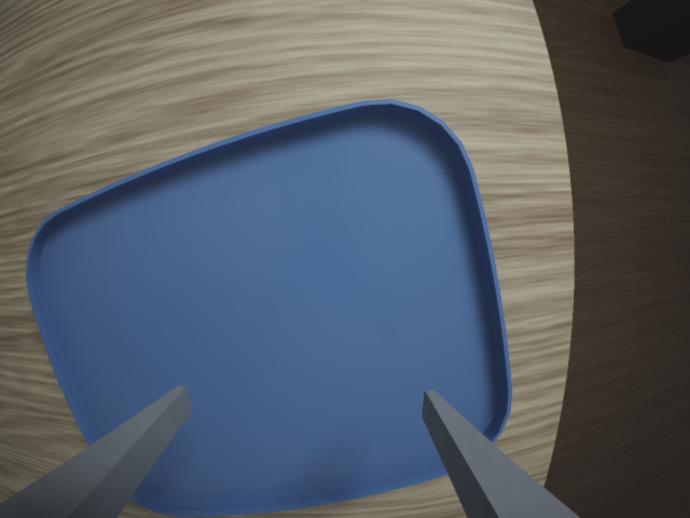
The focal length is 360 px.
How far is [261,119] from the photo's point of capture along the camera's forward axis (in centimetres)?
16.0

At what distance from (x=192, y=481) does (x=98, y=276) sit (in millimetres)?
136

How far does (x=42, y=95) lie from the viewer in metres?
0.15

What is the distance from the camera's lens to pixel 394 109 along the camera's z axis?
15.5cm

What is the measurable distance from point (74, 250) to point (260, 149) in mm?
121

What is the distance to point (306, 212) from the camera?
0.16 metres

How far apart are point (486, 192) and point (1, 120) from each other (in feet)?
1.04

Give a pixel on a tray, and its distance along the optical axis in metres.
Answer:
(281, 309), 0.167 metres

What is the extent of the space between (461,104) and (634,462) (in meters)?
2.10

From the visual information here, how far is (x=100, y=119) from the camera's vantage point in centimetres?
15.5

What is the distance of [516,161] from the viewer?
0.17 metres

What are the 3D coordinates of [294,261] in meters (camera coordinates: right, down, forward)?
(-0.023, 0.001, 0.165)

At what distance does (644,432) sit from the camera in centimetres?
116.8

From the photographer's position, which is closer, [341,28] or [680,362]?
[341,28]

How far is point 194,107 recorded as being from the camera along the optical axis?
15.8cm

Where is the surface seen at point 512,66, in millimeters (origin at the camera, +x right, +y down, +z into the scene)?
(94, -106, 162)
